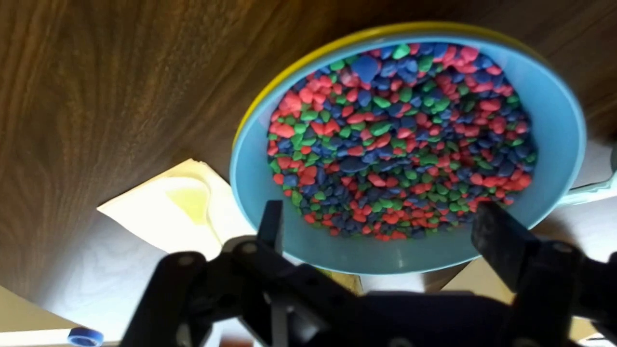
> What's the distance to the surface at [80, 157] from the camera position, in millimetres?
275 millimetres
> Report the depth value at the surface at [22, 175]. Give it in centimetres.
29.0 centimetres
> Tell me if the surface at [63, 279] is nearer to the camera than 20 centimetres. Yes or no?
No
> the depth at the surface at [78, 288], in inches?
17.3 inches
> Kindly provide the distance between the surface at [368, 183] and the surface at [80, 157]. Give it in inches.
8.7 inches
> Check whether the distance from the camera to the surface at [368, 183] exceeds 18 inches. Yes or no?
No
